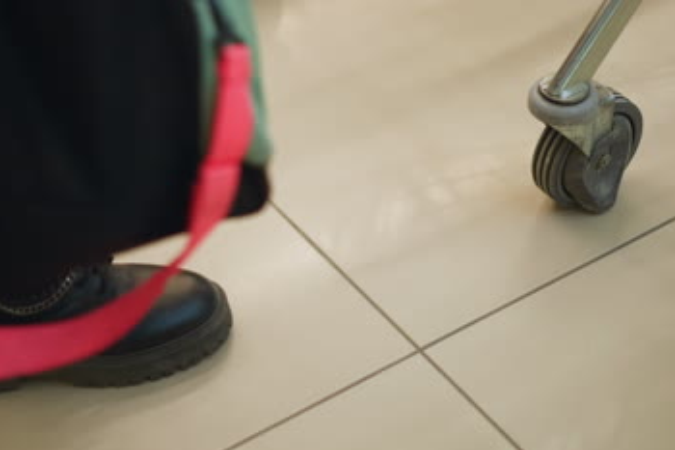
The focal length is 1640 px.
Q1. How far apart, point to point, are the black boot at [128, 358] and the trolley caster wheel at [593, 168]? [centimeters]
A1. 46.8 cm.

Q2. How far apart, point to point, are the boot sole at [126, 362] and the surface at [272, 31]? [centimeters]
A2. 51.6 cm.

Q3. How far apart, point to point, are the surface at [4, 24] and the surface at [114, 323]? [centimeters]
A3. 20.4 cm.

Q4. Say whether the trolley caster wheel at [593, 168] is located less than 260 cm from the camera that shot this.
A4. Yes.

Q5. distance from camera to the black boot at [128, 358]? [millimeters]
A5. 1394 mm.

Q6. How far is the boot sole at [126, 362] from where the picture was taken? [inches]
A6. 54.8 in.

